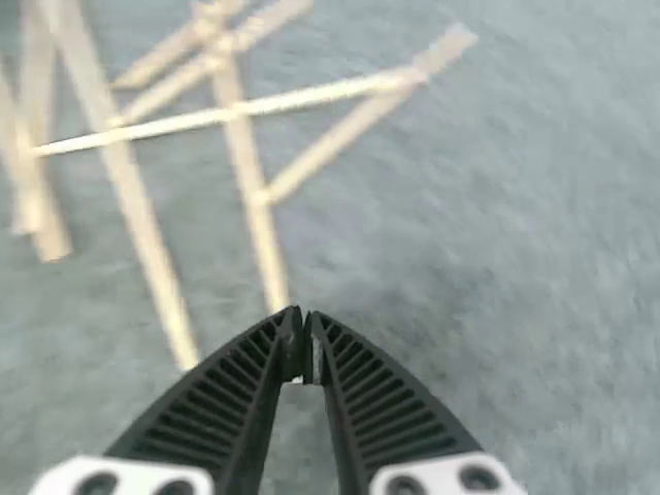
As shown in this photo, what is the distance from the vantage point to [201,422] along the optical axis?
0.091 meters

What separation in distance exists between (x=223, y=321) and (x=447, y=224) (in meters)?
0.115

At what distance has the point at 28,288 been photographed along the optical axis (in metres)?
0.175

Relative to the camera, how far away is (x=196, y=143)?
0.216 m

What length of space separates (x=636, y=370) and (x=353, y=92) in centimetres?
19.5

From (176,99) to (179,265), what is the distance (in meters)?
0.086

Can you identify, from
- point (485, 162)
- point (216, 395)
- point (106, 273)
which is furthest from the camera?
point (485, 162)

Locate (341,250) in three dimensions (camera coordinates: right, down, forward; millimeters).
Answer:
(1, 1, 210)

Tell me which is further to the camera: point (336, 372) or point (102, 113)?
point (102, 113)

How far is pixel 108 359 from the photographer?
172 millimetres

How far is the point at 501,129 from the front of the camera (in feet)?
0.860

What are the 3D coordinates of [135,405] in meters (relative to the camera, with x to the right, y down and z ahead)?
(-0.073, 0.056, 0.167)

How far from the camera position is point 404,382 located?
10.2 centimetres

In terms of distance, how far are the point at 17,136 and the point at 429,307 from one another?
193 mm

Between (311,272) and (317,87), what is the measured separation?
10.5 centimetres

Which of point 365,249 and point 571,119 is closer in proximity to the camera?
point 365,249

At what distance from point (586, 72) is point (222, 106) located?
0.232 metres

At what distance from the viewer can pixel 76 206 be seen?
19.2 cm

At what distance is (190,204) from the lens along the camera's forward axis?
0.203m

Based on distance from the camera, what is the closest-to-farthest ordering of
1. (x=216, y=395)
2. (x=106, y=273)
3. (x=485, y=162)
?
(x=216, y=395)
(x=106, y=273)
(x=485, y=162)

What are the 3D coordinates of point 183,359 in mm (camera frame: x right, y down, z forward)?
(-59, 42, 176)

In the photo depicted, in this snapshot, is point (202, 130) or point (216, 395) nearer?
point (216, 395)

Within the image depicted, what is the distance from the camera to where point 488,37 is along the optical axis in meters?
0.296
